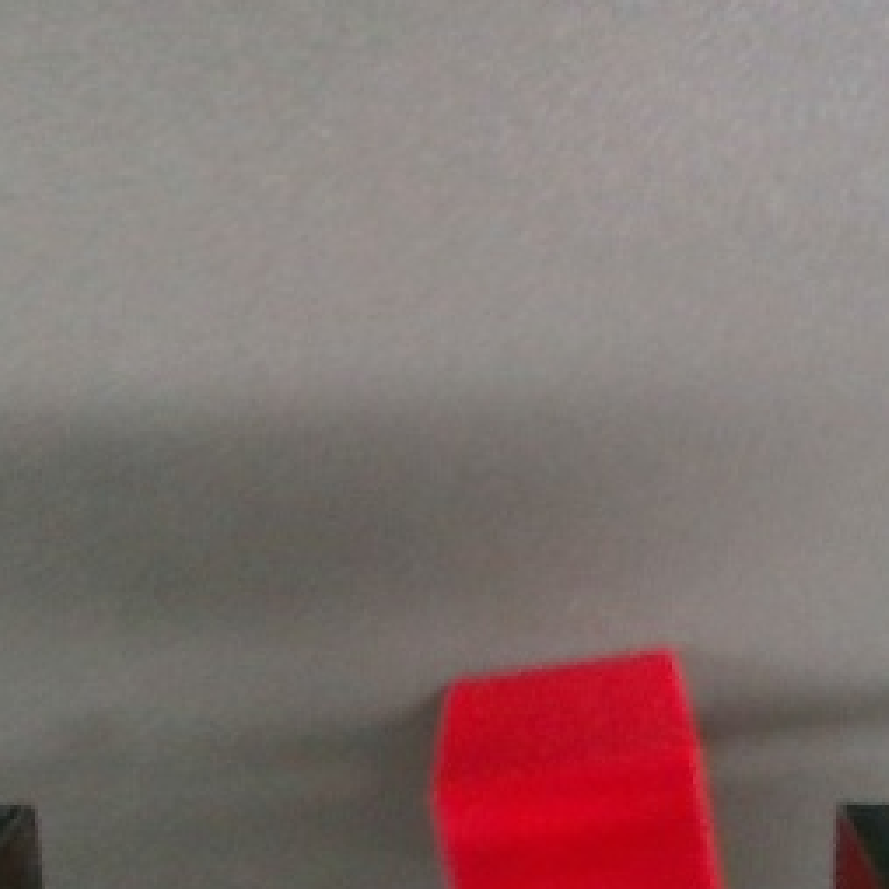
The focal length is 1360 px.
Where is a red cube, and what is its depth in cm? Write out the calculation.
Pixel: (572, 782)
Edge pixels: (444, 856), (707, 816)
Span in the image = sqrt((707 - 444)^2 + (856 - 816)^2) = 266 px
Real span: about 3.4 cm
Depth = focal length * real span / span in the image = 1360 * 3.4 / 266 = 17.4 cm
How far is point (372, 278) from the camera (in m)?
0.20
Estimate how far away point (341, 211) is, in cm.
19.9
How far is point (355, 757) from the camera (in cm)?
21.1
